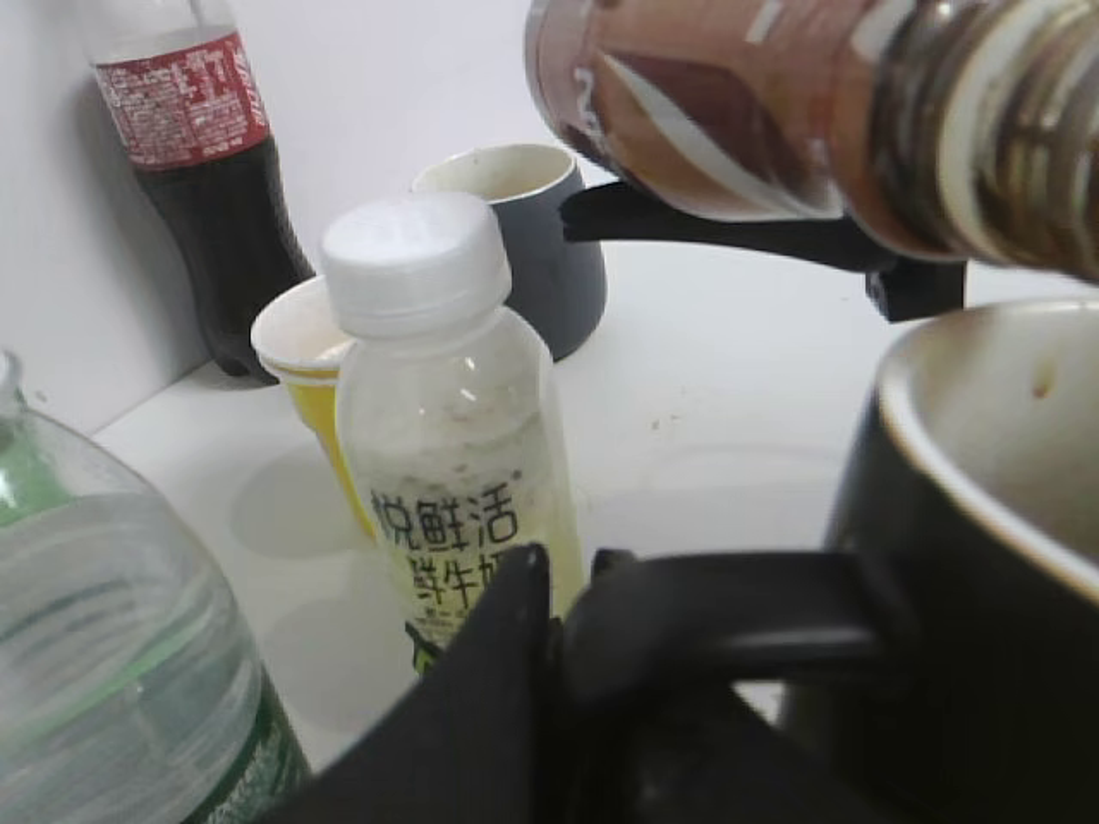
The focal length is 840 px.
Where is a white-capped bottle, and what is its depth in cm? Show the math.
Pixel: (450, 447)
Edges: (342, 451), (557, 397)
Size in the image = sqrt((557 - 342)**2 + (451 - 397)**2) = 222 px
True size ~ 5.2 cm
Distance = focal length * true size / size in the image = 840 * 5.2 / 222 = 19.7 cm
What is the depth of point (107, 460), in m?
0.146
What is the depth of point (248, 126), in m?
0.377
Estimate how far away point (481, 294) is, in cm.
18.2
